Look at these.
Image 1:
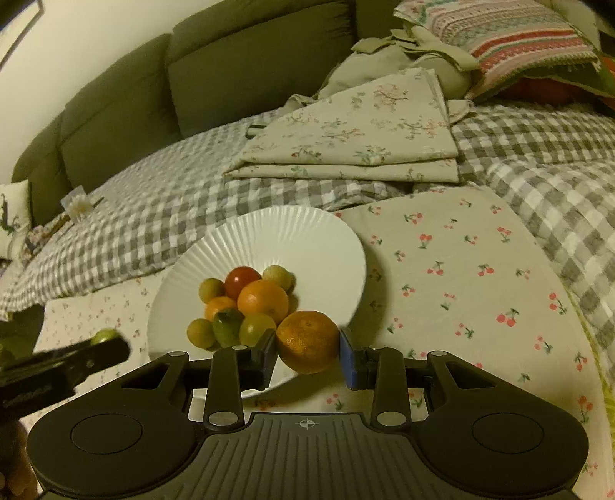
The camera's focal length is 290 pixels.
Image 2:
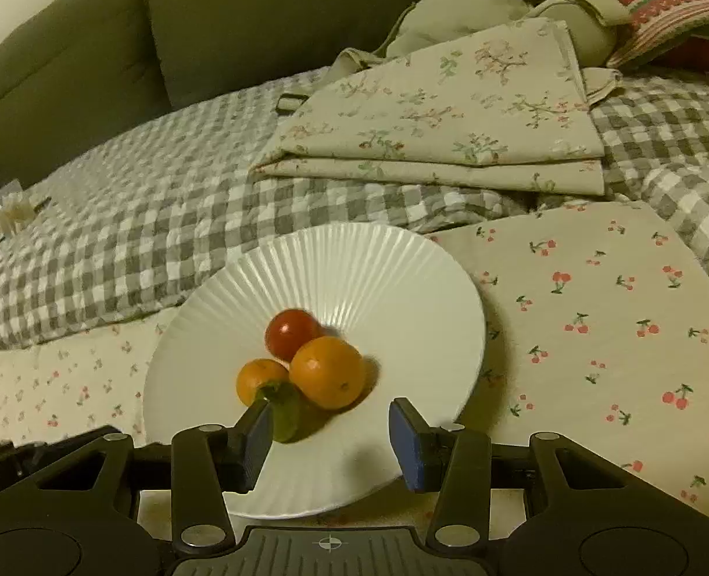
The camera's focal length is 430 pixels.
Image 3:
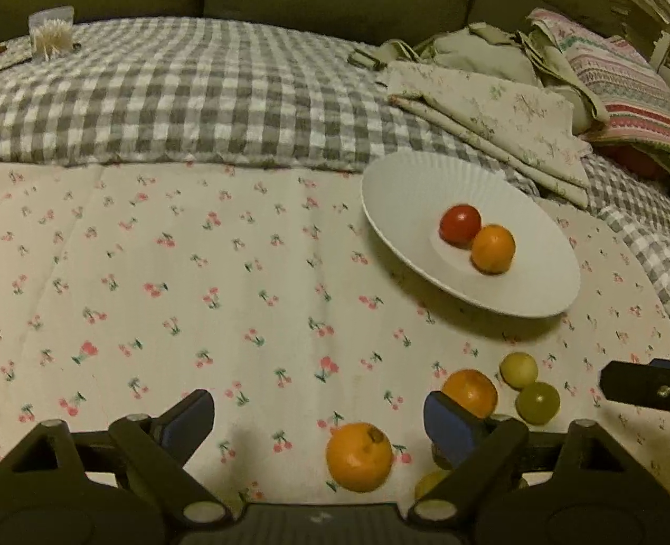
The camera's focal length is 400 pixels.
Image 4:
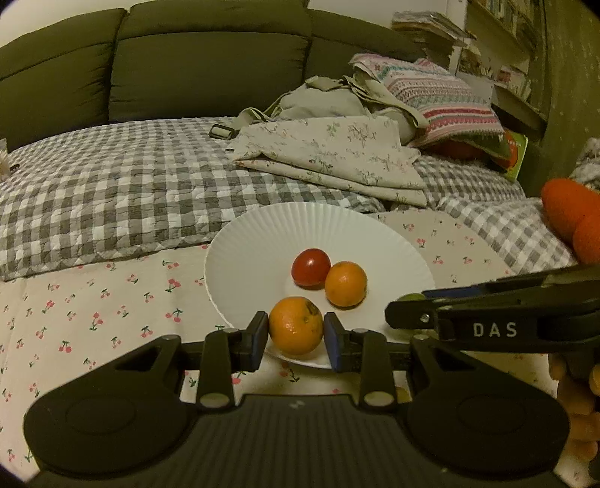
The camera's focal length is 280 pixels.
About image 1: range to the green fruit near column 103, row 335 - 15 cm
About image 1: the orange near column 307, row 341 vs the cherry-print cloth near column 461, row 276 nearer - The orange
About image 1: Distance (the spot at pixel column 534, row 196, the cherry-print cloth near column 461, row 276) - 11 cm
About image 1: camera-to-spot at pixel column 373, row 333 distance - 22 cm
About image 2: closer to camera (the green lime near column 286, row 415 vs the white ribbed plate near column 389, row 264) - The green lime
